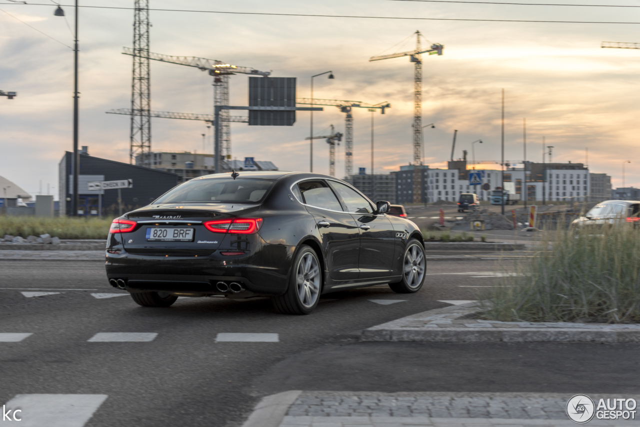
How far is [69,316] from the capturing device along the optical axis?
7273mm

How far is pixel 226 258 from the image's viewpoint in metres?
6.62

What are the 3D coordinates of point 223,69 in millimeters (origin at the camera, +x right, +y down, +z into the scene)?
(-8443, -12523, 62688)

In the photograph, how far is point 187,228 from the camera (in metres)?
6.75

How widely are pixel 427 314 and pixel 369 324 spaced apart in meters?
0.56

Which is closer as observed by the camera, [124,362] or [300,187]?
[124,362]

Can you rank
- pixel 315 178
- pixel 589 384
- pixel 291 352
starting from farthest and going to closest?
pixel 315 178, pixel 291 352, pixel 589 384

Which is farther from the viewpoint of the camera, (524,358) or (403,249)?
(403,249)

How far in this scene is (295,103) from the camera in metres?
32.7

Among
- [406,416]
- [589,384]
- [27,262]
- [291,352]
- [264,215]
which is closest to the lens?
[406,416]

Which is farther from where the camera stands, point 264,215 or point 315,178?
point 315,178

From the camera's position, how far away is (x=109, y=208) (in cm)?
6097

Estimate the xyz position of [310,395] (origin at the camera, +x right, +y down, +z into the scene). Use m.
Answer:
(-0.05, 1.00, 3.97)

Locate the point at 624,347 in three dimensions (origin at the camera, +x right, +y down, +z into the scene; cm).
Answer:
(234, 103, 553)

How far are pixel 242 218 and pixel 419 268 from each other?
3.78 metres

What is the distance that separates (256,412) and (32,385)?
1.58 metres

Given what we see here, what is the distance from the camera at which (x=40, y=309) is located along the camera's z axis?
7785 mm

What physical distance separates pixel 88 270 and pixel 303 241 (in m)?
6.70

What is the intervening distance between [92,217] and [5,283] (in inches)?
840

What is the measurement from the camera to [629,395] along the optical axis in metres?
4.09

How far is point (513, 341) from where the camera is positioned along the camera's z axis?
18.7 ft

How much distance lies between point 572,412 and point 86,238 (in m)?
19.1

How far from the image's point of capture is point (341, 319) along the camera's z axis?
7.20 meters
